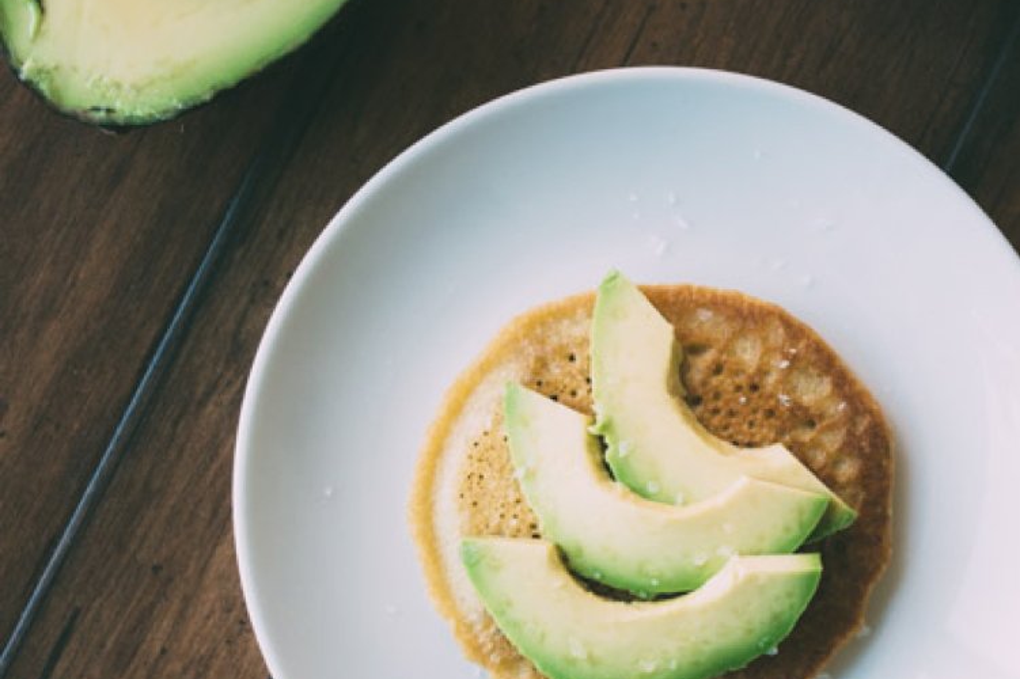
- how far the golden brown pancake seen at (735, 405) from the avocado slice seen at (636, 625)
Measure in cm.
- My estimate is 5.5 cm.
